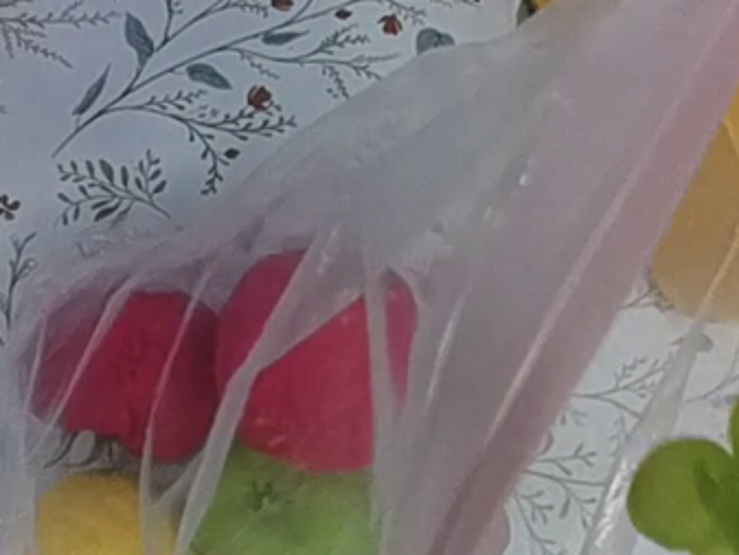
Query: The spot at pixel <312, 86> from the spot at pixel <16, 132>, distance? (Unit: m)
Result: 0.142m.
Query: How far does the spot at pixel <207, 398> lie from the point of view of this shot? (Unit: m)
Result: 0.270m.
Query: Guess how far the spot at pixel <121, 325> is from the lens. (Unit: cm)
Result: 28.4cm.
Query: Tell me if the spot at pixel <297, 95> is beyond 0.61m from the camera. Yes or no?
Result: No.
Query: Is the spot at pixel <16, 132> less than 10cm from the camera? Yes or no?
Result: No.
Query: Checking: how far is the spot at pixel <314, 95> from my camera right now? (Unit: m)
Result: 0.347m.
